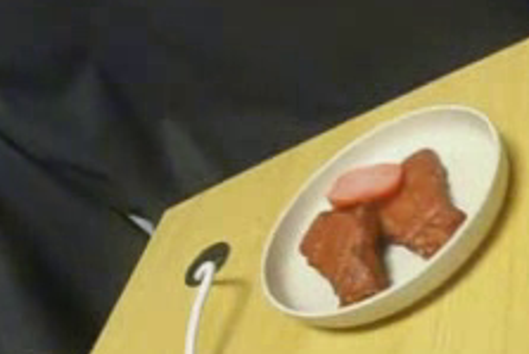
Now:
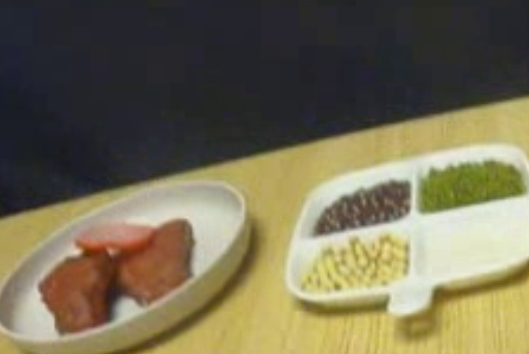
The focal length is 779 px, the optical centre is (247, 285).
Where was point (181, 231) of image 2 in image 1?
[429, 163]
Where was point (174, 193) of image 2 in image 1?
[411, 124]
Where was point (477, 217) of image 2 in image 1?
out of view
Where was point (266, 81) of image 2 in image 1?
out of view
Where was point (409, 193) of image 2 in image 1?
out of view
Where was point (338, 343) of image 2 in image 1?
out of view
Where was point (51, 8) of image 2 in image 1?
out of view
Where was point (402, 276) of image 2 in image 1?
out of view
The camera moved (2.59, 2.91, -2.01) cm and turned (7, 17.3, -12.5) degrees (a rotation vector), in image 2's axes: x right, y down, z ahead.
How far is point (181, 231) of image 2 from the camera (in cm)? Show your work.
In image 1: (429, 163)
Lens distortion: too large to triangulate
Depth by eye ≈ 55.8 cm
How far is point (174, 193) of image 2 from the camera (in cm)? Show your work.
In image 1: (411, 124)
Lens distortion: too large to triangulate
Depth by eye ≈ 61.7 cm
